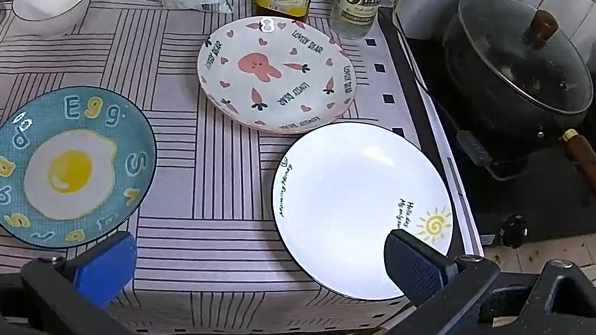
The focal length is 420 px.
Question: In this gripper camera view, is the carrot-print plate at (275, 74) too wide to fit between fingers that open to 10 inches?
Answer: no

Question: With the carrot-print plate at (275, 74) as the fixed target, is the white plate at (350, 182) moved down or up in the image?
Answer: up

